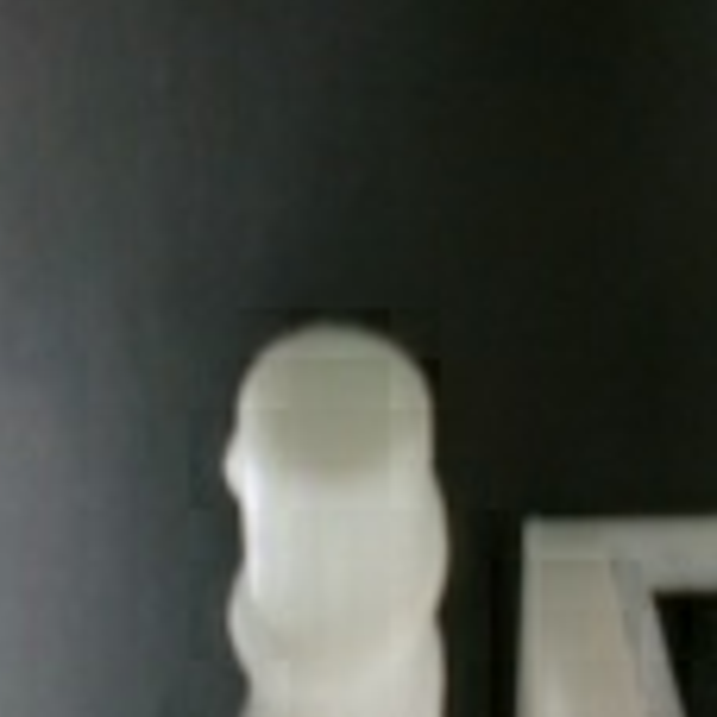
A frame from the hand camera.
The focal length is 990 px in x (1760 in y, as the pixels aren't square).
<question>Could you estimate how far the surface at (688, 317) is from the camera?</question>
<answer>Close to 77 mm.</answer>
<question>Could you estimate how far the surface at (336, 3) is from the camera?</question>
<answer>Close to 70 mm.</answer>
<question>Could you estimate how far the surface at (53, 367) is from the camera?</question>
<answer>Close to 77 mm.</answer>
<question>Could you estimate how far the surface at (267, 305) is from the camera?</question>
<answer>Close to 76 mm.</answer>
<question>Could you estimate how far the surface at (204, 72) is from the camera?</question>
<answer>Close to 71 mm.</answer>
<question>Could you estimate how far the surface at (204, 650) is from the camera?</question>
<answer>Close to 84 mm.</answer>
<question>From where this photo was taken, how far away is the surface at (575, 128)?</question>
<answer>Roughly 73 mm from the viewpoint.</answer>
